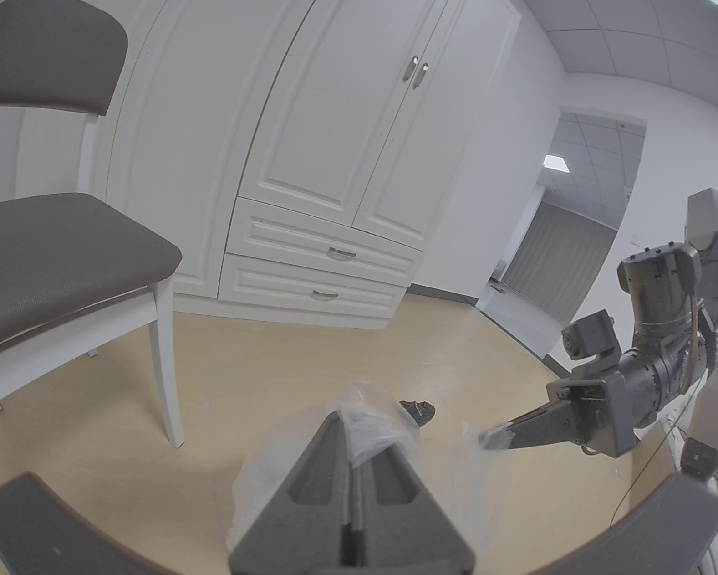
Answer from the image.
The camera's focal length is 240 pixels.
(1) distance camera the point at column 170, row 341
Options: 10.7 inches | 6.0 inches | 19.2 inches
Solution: 10.7 inches
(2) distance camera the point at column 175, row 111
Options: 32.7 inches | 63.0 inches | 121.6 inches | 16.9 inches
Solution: 16.9 inches
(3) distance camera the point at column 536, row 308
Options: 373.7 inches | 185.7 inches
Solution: 185.7 inches
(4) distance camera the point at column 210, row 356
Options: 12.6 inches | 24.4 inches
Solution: 24.4 inches
